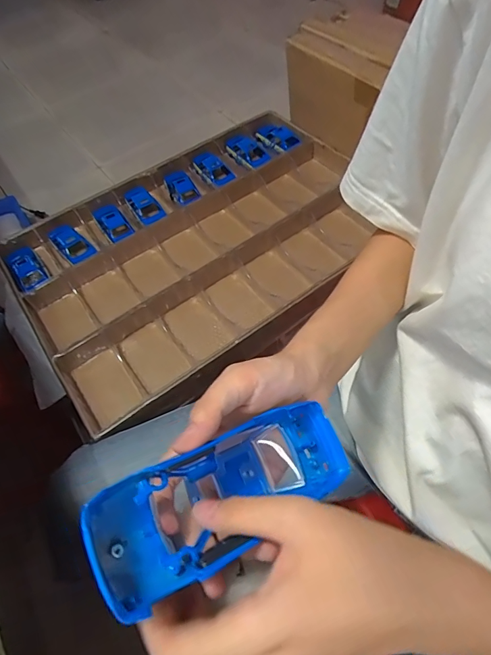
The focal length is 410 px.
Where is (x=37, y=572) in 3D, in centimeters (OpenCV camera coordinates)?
(-37.9, 44.7, 76.3)

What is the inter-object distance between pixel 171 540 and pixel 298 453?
0.084m

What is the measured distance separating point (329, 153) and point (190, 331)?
490 mm

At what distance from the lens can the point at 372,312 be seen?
0.317 meters

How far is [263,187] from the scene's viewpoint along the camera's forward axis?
2.771 ft

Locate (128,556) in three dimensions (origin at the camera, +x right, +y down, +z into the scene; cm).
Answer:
(-5.3, 10.4, 18.9)

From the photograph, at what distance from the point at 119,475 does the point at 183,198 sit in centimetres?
54.9

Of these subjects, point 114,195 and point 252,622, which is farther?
point 114,195

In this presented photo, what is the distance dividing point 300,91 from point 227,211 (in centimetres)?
28.0

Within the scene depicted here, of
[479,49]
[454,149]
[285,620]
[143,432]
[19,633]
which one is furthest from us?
[19,633]

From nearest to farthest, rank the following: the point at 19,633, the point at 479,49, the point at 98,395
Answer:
the point at 479,49 < the point at 98,395 < the point at 19,633

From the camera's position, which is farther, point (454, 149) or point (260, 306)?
point (260, 306)

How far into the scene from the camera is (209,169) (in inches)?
34.15

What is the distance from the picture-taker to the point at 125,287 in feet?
2.473

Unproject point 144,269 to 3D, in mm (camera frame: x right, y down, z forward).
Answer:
(-184, -106, 750)

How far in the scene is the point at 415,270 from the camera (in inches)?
12.45

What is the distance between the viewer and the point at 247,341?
1.948 feet

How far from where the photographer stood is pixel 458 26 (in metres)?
0.216

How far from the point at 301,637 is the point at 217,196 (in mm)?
734

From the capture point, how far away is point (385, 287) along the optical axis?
32.6 centimetres

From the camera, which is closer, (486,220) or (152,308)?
(486,220)

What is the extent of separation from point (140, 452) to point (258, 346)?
0.228 m

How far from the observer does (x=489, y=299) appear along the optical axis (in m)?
0.229
